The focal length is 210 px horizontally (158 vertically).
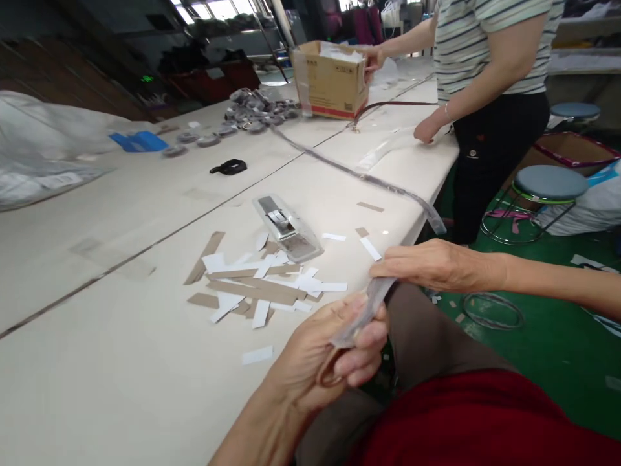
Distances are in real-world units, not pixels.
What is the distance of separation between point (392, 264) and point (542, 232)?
58.28 inches

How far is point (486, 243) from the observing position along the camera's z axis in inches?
38.16

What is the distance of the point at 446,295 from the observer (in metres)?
0.92

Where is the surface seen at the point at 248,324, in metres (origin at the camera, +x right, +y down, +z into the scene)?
(-0.100, 0.214, 0.430)

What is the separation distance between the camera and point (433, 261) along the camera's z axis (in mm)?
164

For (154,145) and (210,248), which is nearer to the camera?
(210,248)

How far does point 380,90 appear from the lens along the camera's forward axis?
116.7 centimetres

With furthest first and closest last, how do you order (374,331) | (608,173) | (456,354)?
(608,173) > (456,354) > (374,331)

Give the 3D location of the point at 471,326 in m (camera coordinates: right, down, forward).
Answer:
(0.732, 0.593, 0.804)

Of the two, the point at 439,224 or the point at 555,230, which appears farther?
the point at 555,230

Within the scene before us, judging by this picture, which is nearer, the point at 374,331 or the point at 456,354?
the point at 374,331

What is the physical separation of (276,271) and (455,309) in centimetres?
93.3

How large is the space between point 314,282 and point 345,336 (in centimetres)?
27.6

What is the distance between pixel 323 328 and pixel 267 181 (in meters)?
0.69

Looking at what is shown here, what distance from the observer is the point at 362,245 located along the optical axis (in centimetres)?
45.7

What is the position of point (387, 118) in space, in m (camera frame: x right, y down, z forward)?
(0.356, -0.731, 0.917)

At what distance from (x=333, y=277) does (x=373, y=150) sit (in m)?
0.60

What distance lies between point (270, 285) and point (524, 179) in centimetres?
112.3

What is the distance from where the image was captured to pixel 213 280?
0.54 m

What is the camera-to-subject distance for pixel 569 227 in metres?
0.78

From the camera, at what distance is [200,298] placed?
20.18 inches

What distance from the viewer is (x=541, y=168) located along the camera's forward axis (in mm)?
703

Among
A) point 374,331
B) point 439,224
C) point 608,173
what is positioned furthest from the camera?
point 608,173
